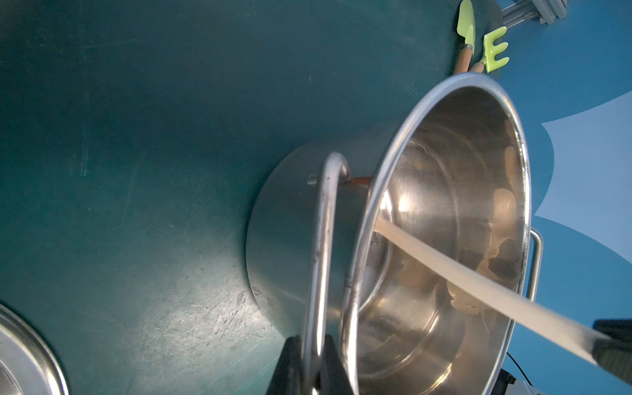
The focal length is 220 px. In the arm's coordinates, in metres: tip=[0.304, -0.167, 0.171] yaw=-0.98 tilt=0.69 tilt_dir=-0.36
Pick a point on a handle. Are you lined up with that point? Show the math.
Handle: at (312, 346)
Where the gripper would land, going straight down: (228, 244)
Offset right in the picture ≈ -0.011 m, ignoring height (the point only appears right of the landing spot because of the viewpoint)
Offset up in the picture ≈ 0.006 m, ignoring height (the point only appears below the landing spot because of the viewpoint)
Picture right, in the arm's axes = (cos(yaw), sin(yaw)) = (cos(-0.98), sin(-0.98)) = (0.557, -0.830)
Picture up, in the arm's axes = (-sin(yaw), cos(yaw)) = (0.830, 0.557)
Move = offset right · picture right + offset up · picture up = -0.011 · (0.557, -0.830) + 0.006 · (0.830, 0.557) = (-0.001, 0.012) m
Target = tip + move = (0.304, -0.167) + (-0.001, 0.012) = (0.303, -0.155) m
Length of the move = √((-0.001)² + 0.012²) = 0.012 m
Lined up (within 0.02 m)? 0.012 < 0.02, so yes
